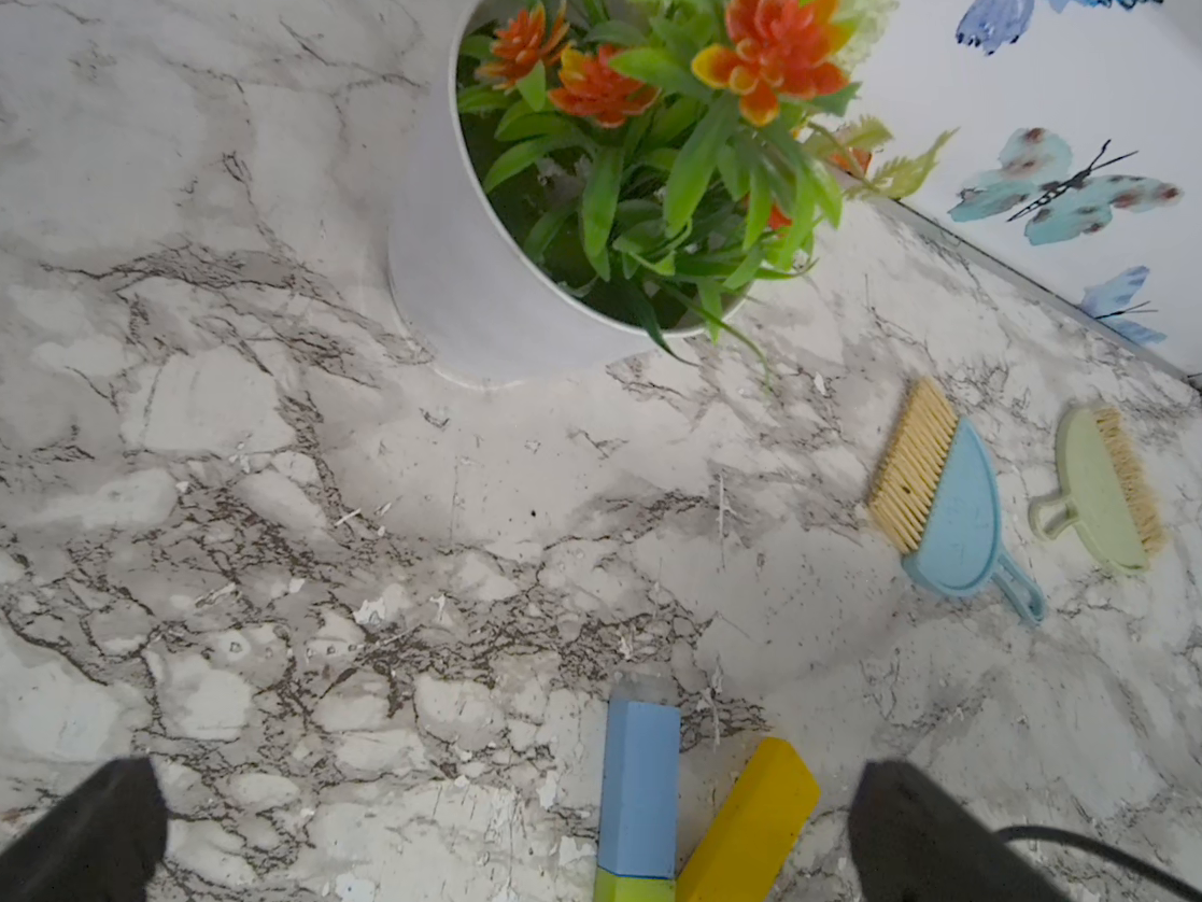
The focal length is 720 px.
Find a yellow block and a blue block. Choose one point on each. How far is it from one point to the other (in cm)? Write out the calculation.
Yellow block: at (732, 871), depth ≈ 31.0 cm
Blue block: at (638, 790), depth ≈ 29.9 cm
Gap in the image plane ≈ 5.6 cm
Depth gap = 31.0 - 29.9 = 1.1 cm
Distance = sqrt(gap in the image plane^2 + depth gap^2) = sqrt(5.6^2 + 1.1^2) = 5.7 cm
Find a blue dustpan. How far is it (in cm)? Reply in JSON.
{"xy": [961, 558], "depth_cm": 45.1}
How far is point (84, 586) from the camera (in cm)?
24.1
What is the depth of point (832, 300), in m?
0.462
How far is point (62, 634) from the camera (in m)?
0.235
